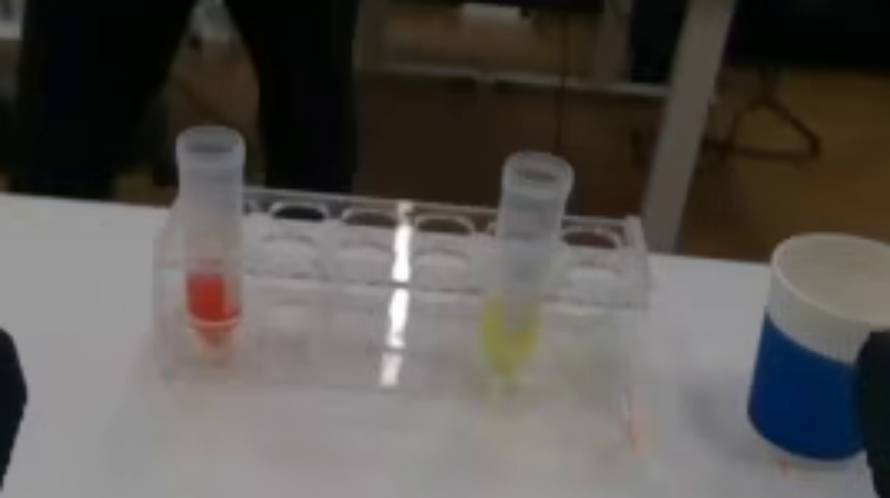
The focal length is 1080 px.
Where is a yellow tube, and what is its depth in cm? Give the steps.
Position in the image: (516, 283)
Edges: (507, 387), (541, 154)
Apparent size = √((541 - 507)² + (387 - 154)²) = 235 px
Physical size ≈ 12.0 cm
Distance from the camera = focal length × physical size / apparent size = 1080 × 12.0 / 235 = 55.1 cm
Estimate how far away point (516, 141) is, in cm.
253.6
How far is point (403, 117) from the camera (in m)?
2.61
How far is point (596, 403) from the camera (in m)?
0.55
